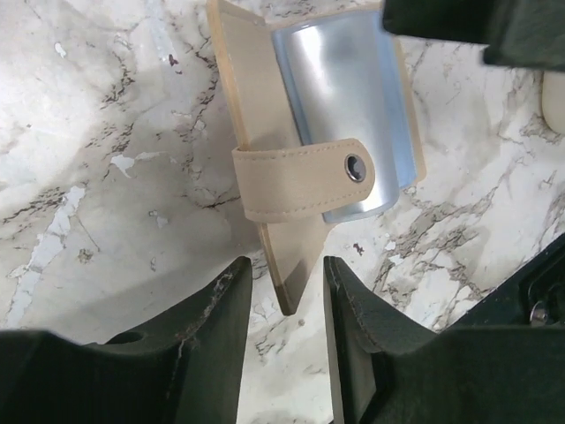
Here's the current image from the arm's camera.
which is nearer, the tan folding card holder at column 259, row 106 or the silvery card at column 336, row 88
tan folding card holder
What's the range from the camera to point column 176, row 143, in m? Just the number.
0.164
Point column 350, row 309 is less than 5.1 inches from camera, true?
Yes
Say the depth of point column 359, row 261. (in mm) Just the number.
221
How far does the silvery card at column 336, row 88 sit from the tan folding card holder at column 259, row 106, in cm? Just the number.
6.1
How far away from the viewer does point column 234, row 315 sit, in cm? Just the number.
11.0
